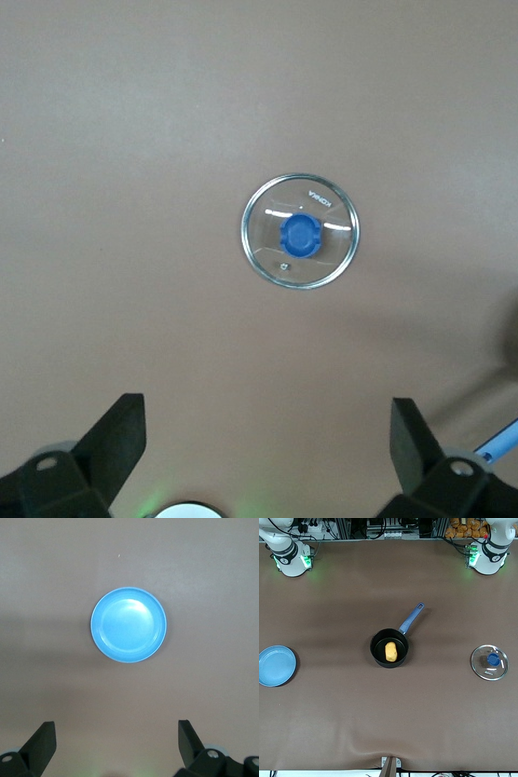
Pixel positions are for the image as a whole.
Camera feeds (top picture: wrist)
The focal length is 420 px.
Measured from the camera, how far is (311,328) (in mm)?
644

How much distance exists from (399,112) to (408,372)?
15.63 inches

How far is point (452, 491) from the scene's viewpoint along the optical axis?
0.09 meters

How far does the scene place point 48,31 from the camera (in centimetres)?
60.3

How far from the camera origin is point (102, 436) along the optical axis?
125 millimetres

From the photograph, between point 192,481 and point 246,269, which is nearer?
point 246,269

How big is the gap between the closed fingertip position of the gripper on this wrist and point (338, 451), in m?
0.59

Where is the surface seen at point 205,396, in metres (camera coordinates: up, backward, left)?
(-0.221, -0.678, 0.085)

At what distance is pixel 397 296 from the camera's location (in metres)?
0.62

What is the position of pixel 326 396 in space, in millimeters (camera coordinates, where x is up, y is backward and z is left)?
(-221, -661, -109)

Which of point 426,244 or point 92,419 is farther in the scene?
point 92,419

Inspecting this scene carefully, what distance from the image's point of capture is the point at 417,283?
61.8 cm

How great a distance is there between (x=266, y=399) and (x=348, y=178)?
1.207 feet

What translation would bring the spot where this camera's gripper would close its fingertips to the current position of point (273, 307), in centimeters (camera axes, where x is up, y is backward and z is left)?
(-1.0, -48.0, -1.9)

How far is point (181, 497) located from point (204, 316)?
326mm

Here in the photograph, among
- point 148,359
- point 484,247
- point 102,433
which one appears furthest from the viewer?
point 148,359

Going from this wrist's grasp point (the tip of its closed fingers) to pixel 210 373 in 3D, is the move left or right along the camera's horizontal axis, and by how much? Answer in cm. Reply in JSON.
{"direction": "left", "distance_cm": 8.1}

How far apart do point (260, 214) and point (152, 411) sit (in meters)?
0.37

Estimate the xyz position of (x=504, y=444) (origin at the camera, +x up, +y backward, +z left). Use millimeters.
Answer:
(-260, -551, -343)

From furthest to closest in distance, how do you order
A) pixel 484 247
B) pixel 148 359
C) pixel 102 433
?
pixel 148 359
pixel 484 247
pixel 102 433

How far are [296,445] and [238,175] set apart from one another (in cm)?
44.3

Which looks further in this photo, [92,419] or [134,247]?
[92,419]

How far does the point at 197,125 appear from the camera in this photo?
0.61 metres

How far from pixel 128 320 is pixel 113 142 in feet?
0.88

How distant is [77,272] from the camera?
66.1cm

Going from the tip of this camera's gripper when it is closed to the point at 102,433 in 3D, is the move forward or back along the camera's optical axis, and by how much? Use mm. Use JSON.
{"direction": "back", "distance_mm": 38}

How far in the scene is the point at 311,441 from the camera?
0.68 meters
